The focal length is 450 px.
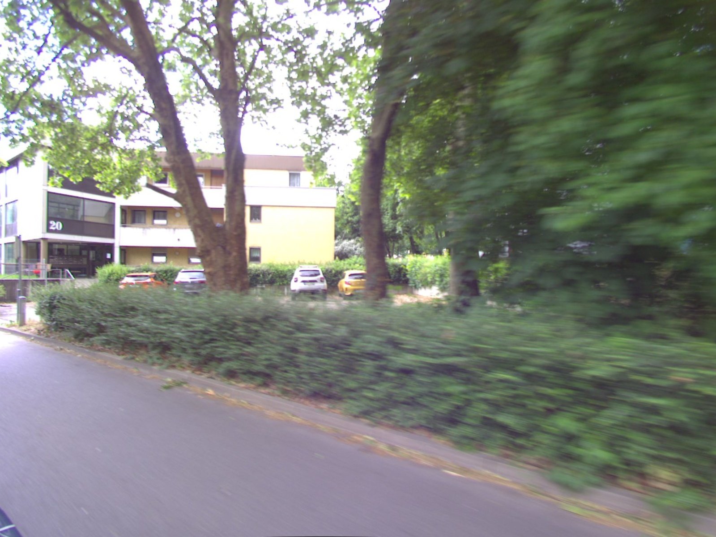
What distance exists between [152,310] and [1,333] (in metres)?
7.61

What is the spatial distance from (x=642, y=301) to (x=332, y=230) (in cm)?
2686

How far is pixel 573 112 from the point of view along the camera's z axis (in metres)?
2.70

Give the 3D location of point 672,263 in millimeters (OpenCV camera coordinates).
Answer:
(2600, -43, 3928)

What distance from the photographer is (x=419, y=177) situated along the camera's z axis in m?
7.71

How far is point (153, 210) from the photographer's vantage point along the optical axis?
31205 millimetres

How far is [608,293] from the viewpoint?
153 inches

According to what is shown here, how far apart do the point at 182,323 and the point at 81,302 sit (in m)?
3.89

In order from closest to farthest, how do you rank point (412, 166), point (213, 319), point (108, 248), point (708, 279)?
point (708, 279), point (213, 319), point (412, 166), point (108, 248)

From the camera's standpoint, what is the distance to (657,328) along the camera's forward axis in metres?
3.86

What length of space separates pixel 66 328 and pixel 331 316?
831 centimetres

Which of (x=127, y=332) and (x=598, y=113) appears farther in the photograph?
(x=127, y=332)

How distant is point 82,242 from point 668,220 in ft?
103

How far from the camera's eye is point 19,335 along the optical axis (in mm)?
10140

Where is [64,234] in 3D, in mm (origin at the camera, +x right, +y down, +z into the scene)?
(-18157, -2049, 26244)

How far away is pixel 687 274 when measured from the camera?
388 cm

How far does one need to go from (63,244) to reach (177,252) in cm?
736

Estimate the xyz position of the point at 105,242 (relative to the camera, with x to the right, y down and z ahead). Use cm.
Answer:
(-1700, -168, 2881)

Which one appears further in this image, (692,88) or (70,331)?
(70,331)

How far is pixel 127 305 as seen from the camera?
7161mm

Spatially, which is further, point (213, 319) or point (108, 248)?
point (108, 248)

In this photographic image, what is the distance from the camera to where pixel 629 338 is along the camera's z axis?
3.20m

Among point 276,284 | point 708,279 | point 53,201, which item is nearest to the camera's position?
point 708,279
